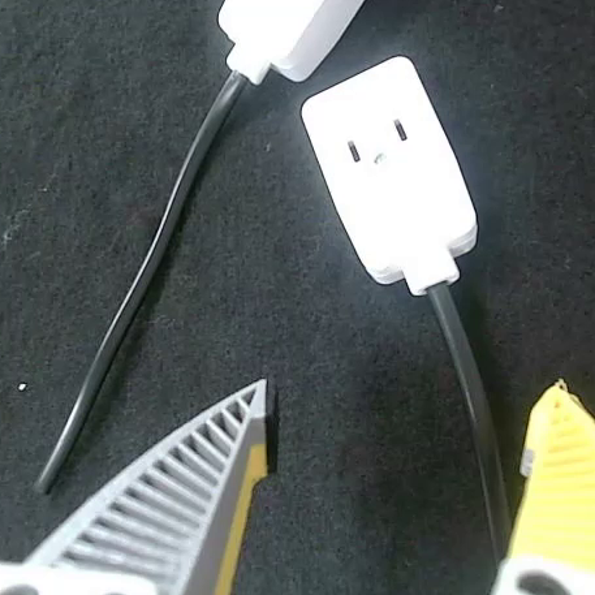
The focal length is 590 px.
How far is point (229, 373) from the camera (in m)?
0.166
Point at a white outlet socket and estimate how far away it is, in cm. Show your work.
Location: (391, 166)
Endpoints: (336, 206), (453, 156)
Apparent size = √((453 - 336)² + (206 - 156)²) = 127 px
Real size ≈ 3.0 cm
Distance from the camera = focal length × real size / apparent size = 590 × 3.0 / 127 = 13.9 cm
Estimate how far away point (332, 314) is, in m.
0.161
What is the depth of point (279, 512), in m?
0.154
